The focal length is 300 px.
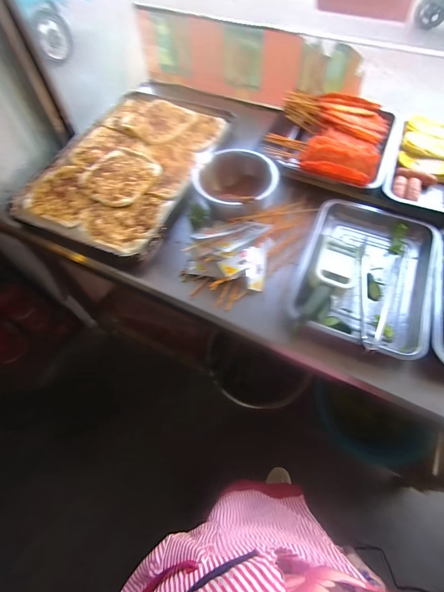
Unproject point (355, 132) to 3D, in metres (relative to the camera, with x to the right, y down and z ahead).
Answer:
(0.361, -0.443, 0.806)

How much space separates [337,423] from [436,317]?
2.102 ft

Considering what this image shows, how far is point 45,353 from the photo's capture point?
1.340m

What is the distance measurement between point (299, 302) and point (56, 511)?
4.855 feet

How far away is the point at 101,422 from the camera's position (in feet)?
4.748

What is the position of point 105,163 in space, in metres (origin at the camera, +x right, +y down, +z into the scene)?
(-0.327, -0.372, 0.833)

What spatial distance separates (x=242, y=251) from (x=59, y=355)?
1154 millimetres

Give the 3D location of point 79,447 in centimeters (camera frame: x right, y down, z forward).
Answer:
(-67.4, 71.3, 139.6)

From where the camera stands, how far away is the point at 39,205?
0.772m

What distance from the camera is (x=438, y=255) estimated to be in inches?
25.11

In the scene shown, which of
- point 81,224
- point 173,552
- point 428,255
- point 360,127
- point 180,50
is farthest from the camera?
point 180,50

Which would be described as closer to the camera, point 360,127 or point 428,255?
point 428,255

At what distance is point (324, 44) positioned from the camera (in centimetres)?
80.4

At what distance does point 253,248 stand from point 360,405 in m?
0.719

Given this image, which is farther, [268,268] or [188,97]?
[188,97]

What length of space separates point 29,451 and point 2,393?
0.933ft

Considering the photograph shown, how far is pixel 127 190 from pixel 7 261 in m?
0.694

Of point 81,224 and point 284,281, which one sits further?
point 81,224

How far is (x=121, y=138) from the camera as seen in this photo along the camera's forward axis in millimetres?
896

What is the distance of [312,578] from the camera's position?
0.224 m

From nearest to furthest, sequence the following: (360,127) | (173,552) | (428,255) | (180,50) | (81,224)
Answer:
(173,552)
(428,255)
(81,224)
(360,127)
(180,50)

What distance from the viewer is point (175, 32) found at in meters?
0.961

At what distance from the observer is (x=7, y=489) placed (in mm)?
1342
